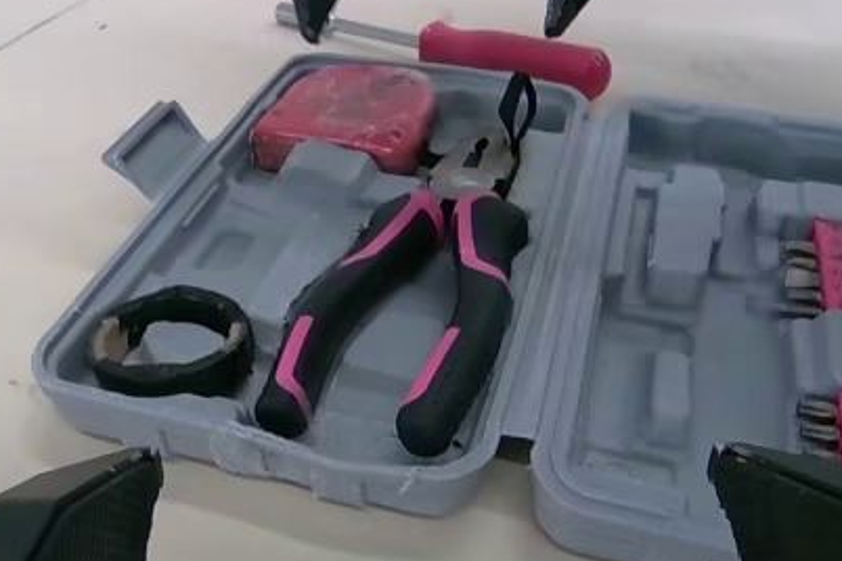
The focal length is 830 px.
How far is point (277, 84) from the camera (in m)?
0.31
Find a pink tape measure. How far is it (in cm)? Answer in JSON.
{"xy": [342, 116], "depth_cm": 28.8}
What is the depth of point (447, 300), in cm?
23.8
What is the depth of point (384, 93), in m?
0.30
